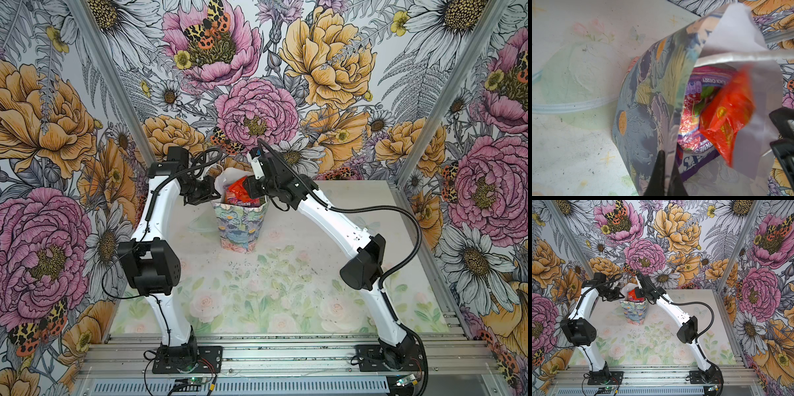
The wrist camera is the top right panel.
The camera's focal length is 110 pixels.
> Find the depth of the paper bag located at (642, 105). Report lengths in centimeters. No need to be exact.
14 centimeters
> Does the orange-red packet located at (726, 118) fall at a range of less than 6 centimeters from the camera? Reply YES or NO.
NO
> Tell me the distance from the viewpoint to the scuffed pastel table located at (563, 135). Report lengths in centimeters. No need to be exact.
24 centimeters
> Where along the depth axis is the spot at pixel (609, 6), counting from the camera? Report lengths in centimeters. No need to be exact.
26 centimeters
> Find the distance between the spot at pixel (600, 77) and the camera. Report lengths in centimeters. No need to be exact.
26 centimeters
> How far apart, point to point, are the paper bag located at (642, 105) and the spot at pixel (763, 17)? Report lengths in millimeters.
659 millimeters
